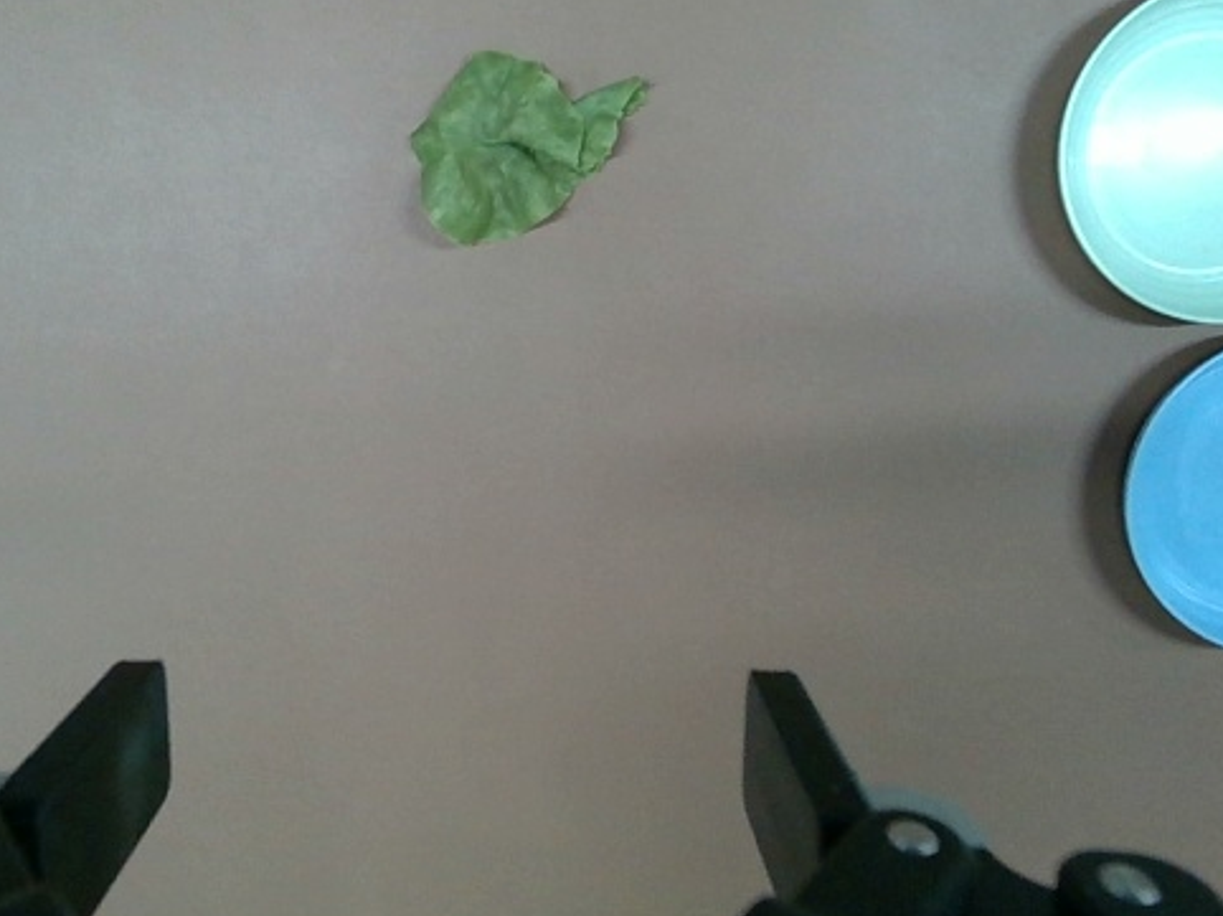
- Can you measure the green lettuce at (513, 148) to the mint green plate at (1198, 145) in meters? Tell me briefly.
- Roughly 0.399 meters.
- Find the true width of the green lettuce. (in meters) Answer in a sentence.
- My estimate is 0.095 meters.
- Depth reading at the green lettuce in meters? Tell me briefly.
- Somewhere near 0.568 meters.
